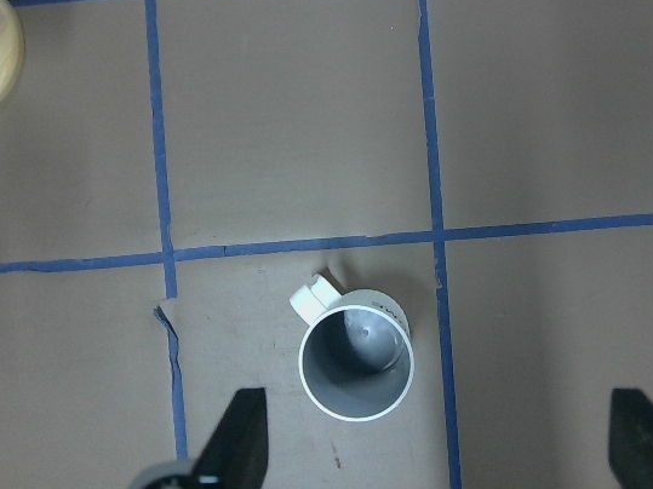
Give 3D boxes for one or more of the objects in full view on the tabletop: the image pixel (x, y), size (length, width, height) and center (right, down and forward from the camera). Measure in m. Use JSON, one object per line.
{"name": "white mug", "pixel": [356, 356], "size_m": [0.100, 0.089, 0.094], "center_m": [0.019, 0.079, 0.459]}

